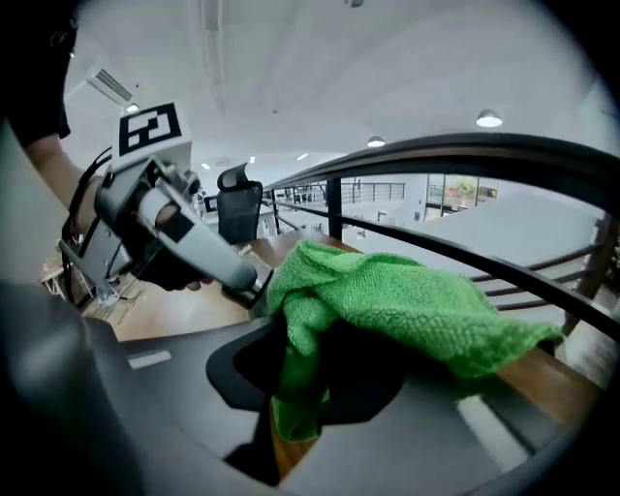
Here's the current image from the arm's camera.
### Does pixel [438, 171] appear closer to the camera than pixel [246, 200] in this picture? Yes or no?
Yes.

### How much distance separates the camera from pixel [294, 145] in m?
5.020 meters.

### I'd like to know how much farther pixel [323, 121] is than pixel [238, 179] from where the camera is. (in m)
3.245 meters.

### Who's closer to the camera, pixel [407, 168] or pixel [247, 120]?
Pixel [407, 168].

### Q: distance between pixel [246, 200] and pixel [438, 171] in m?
1.031 meters.

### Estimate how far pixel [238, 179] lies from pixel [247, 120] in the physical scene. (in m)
4.619 meters.

